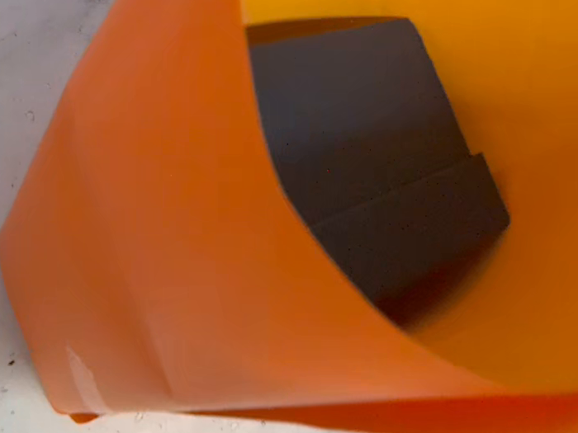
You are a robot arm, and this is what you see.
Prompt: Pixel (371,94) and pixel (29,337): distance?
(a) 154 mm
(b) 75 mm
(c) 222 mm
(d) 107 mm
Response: a

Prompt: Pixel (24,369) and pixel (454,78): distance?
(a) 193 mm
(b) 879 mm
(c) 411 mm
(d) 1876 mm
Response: a

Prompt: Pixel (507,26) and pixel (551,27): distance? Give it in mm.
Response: 12 mm

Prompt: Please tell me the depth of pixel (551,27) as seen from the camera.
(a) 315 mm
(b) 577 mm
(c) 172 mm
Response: c

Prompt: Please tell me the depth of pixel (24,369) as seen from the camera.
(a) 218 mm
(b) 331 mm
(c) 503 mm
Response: a

